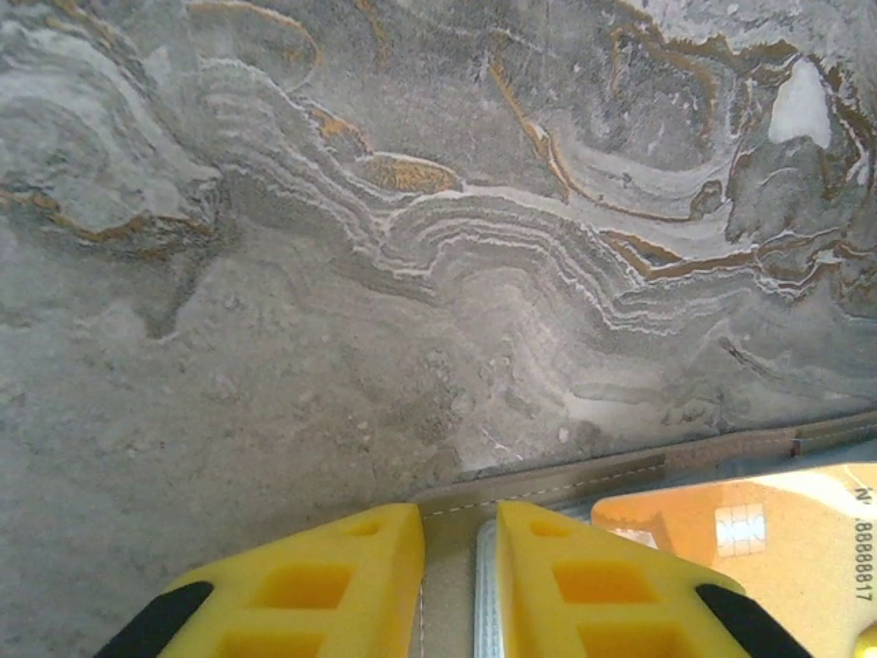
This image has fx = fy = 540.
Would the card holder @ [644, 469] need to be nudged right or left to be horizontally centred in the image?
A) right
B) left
B)
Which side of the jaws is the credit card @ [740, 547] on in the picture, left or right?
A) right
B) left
A)
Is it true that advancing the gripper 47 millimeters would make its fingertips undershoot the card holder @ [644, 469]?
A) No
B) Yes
A)
